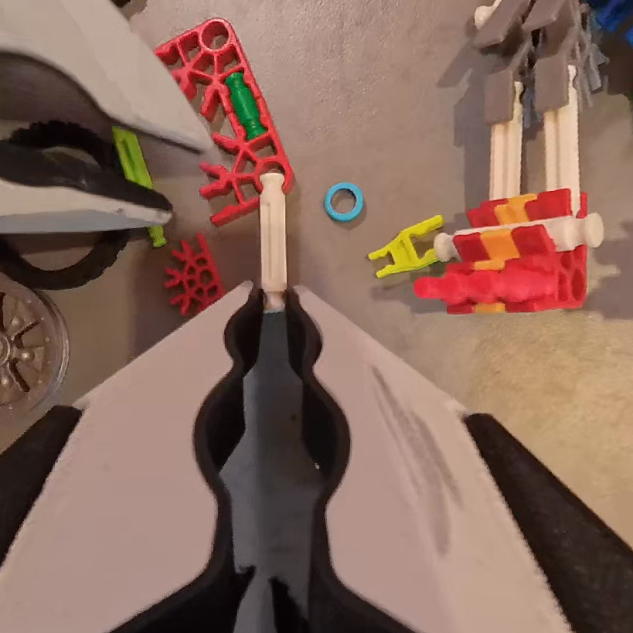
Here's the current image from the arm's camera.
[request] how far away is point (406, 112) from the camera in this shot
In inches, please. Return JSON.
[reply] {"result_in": 6.3}
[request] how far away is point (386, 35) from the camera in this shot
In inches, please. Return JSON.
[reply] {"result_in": 6.3}
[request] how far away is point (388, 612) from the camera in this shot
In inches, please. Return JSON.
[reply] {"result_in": 2.6}
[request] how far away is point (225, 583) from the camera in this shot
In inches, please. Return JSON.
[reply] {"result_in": 2.7}
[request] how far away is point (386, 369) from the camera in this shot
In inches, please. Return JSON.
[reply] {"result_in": 4.2}
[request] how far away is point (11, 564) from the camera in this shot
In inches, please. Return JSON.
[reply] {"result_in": 2.7}
